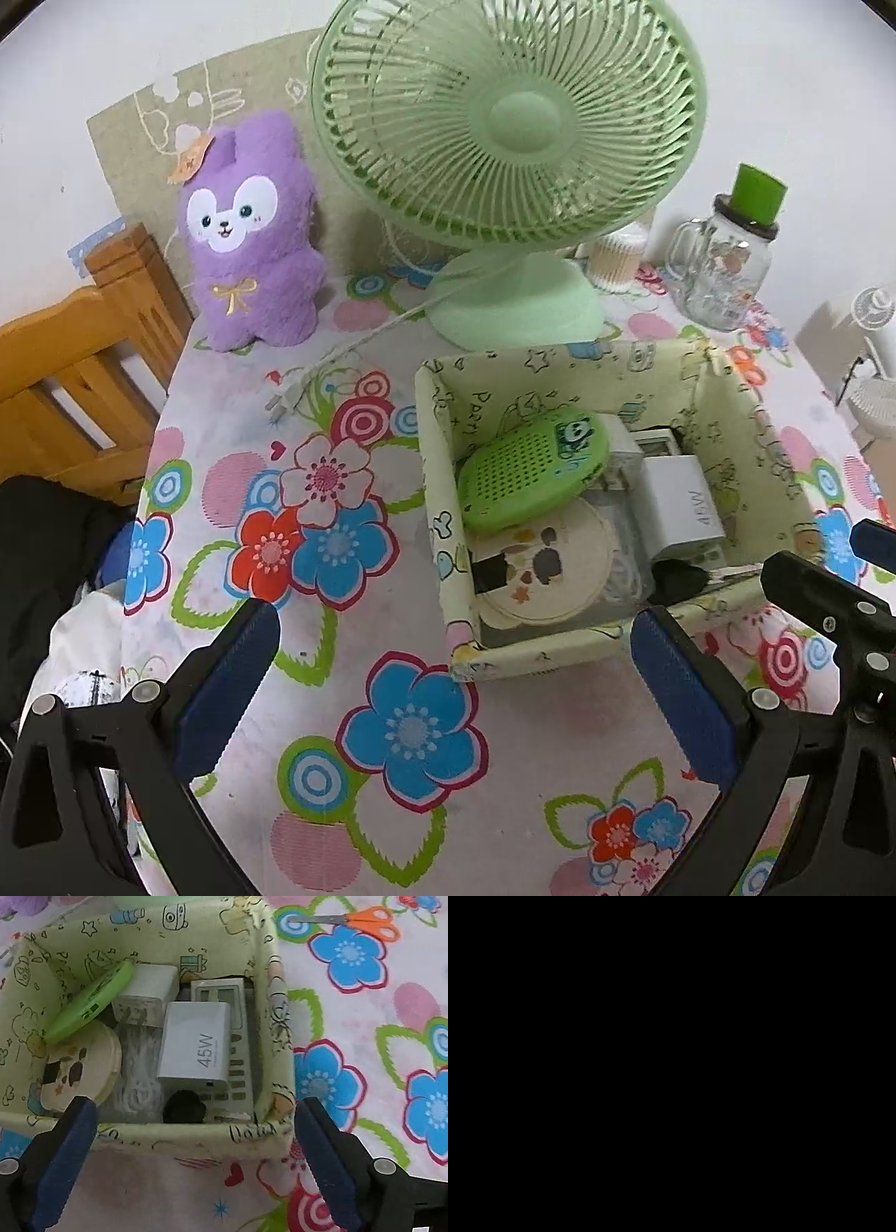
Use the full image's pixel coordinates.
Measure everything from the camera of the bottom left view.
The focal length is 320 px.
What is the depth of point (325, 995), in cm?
26.8
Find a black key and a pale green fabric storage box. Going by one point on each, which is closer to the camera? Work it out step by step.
Black key: pixel (186, 1106), depth: about 20.5 cm
Pale green fabric storage box: pixel (140, 1137), depth: about 14.0 cm
Compare the depths: 14.0 < 20.5
Answer: pale green fabric storage box
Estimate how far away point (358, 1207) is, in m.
0.065
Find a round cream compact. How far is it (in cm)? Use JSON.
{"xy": [78, 1070], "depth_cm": 21.7}
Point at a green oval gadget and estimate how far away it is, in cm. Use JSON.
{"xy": [91, 1001], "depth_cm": 20.5}
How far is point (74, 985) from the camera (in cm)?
27.3
